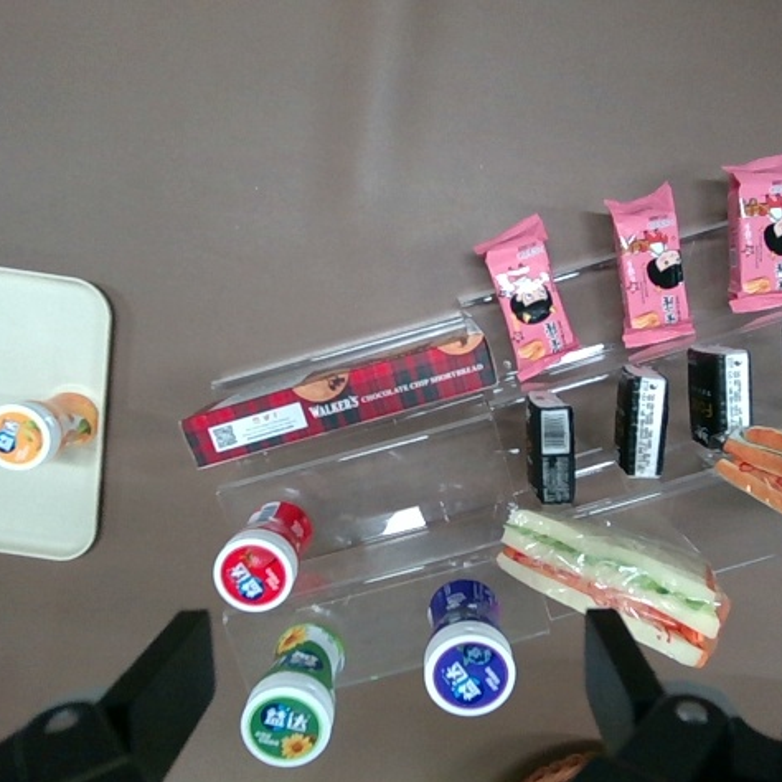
**Question:** Are the gripper fingertips closer than 41 centimeters to the sandwich at (665, 594)? Answer yes or no.
**Answer:** Yes.

